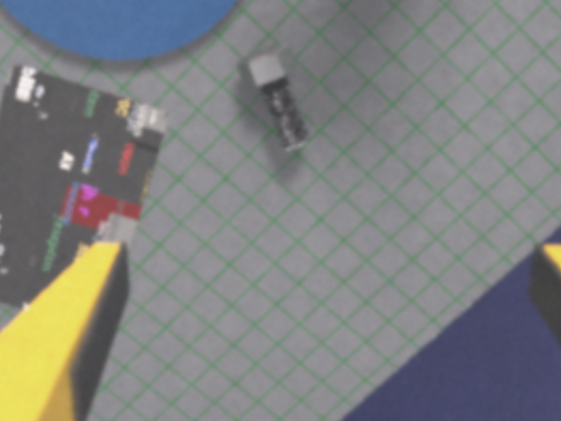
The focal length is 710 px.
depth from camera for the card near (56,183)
about 242mm

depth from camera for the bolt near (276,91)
about 220mm

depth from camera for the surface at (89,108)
about 232mm

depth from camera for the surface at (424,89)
about 233mm

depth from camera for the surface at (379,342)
about 268mm

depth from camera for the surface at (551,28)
about 226mm

